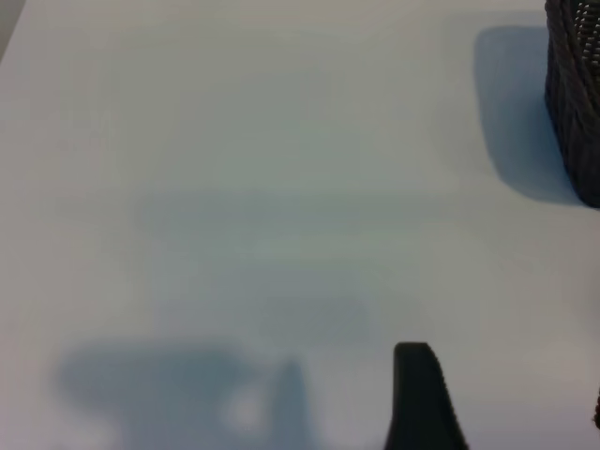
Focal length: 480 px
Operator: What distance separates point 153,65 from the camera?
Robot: The camera is 370 mm from point 153,65.
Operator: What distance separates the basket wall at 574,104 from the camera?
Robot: The camera is 284 mm from the basket wall at 574,104.
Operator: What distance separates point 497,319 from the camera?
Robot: The camera is 271 mm from point 497,319.
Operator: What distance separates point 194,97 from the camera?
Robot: The camera is 353 mm from point 194,97.
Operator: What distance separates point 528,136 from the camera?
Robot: The camera is 344 mm from point 528,136.
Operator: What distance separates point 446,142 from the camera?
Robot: The camera is 339 mm from point 446,142.
